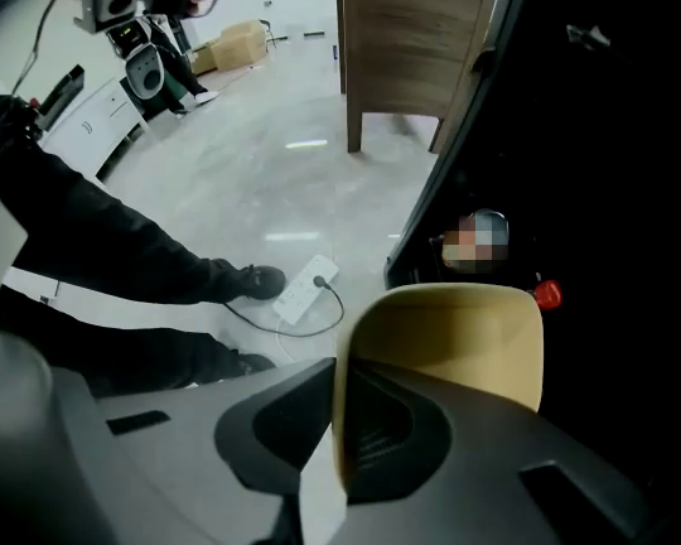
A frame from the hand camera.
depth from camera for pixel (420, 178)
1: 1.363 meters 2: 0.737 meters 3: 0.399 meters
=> 2: 0.737 meters
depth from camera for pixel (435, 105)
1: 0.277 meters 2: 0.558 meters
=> 2: 0.558 meters
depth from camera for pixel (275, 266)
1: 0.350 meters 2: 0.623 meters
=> 2: 0.623 meters
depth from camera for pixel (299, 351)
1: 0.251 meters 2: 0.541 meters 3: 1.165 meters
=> 2: 0.541 meters
